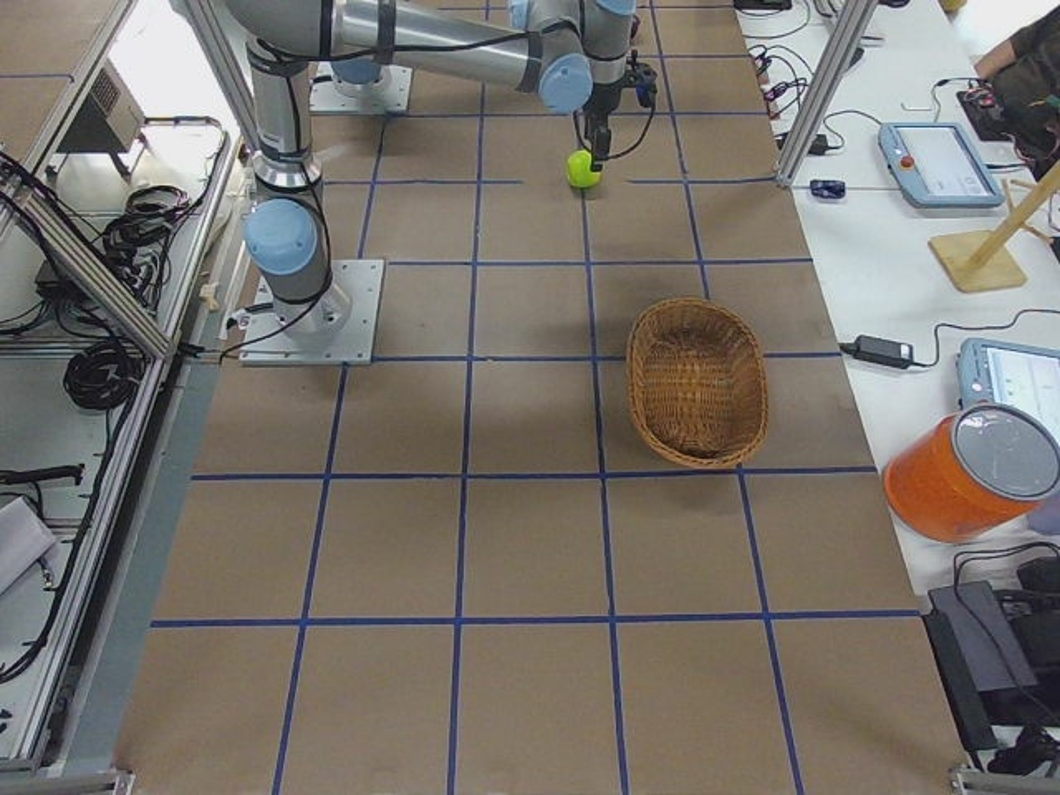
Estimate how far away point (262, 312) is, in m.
1.215
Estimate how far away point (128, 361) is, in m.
1.930
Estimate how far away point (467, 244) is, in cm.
133.1
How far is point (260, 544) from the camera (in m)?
1.005
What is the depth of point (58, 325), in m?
2.023
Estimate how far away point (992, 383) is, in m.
1.199
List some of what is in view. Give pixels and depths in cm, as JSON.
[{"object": "wooden stand", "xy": [981, 260], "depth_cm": 136.5}, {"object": "black laptop stand", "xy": [996, 653], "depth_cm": 90.3}, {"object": "aluminium frame post", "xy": [845, 37], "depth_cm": 110.5}, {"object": "small blue device", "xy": [822, 187], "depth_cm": 149.2}, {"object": "black power adapter", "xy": [890, 353], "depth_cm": 125.3}, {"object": "wicker basket", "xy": [698, 381], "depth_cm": 113.2}]
